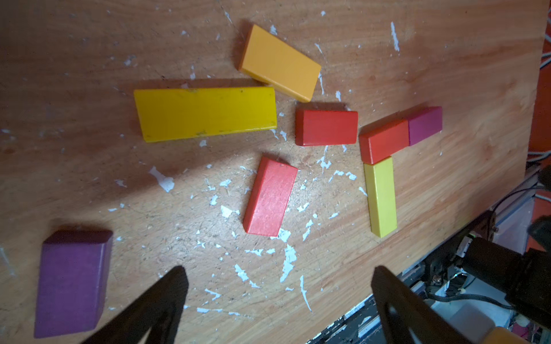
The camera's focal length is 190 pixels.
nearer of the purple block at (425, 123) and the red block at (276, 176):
red block
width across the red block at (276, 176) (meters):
0.032
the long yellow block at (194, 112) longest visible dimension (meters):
0.089
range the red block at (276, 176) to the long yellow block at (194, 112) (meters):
0.075
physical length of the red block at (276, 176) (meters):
0.060
